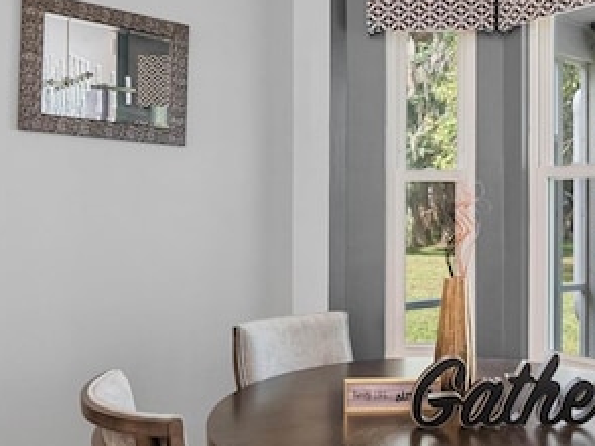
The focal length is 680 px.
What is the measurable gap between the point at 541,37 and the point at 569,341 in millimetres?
1351

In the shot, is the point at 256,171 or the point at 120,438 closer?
the point at 120,438

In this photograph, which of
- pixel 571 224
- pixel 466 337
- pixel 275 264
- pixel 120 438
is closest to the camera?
pixel 120 438

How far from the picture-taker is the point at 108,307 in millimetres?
2979

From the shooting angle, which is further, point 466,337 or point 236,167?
point 236,167

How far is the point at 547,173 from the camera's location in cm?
284

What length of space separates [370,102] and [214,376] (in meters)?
1.45

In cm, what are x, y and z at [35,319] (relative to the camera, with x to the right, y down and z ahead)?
(-96, 36, 284)

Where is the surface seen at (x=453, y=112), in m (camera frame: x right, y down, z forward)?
(0.73, -0.52, 3.09)

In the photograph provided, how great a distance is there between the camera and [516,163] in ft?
9.50

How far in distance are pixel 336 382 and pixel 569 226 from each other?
132 cm

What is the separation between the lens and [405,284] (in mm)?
3236

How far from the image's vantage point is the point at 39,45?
9.19ft

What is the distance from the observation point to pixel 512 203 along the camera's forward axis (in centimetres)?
291

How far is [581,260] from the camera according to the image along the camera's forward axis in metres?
2.82

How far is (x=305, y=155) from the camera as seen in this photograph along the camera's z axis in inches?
132

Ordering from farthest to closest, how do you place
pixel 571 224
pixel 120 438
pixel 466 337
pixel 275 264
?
pixel 275 264
pixel 571 224
pixel 466 337
pixel 120 438

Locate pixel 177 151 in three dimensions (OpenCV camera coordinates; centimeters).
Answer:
(-50, -32, 311)

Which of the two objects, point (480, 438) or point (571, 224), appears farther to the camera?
point (571, 224)

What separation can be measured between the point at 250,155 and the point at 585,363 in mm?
1783

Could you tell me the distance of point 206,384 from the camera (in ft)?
10.5

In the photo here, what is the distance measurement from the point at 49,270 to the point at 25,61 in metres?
0.79

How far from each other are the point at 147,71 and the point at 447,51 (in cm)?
133
